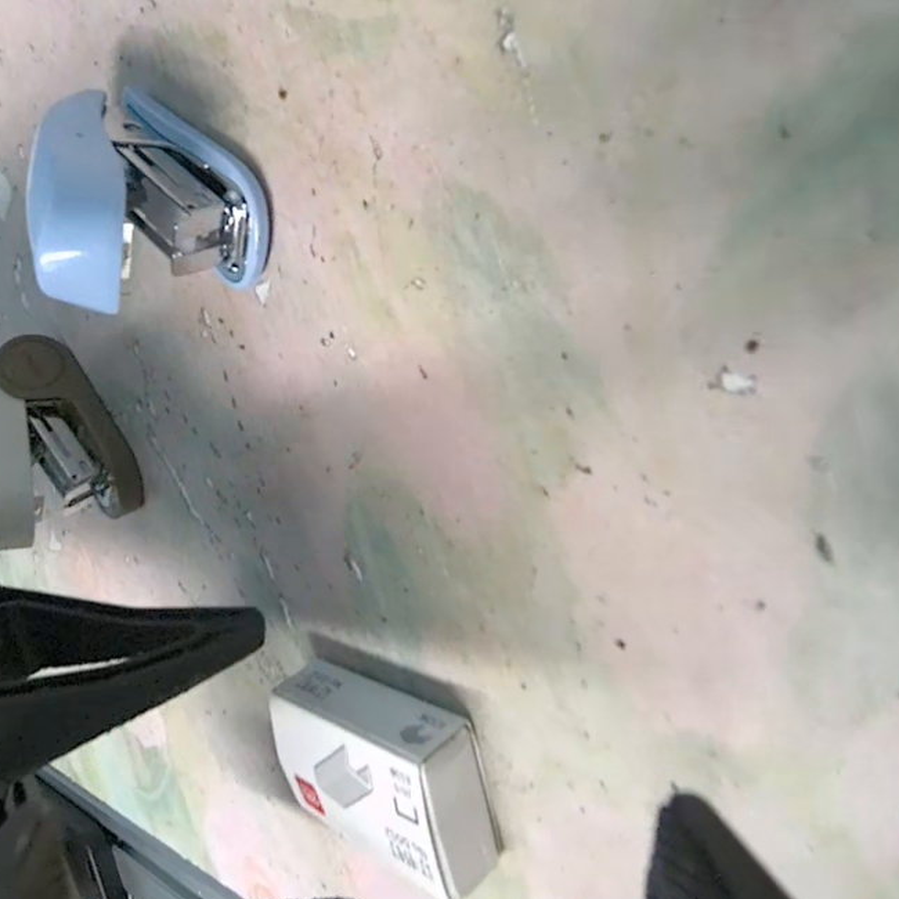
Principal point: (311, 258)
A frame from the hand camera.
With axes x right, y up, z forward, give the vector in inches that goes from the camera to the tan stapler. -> (-3.7, -1.6, 11.9)
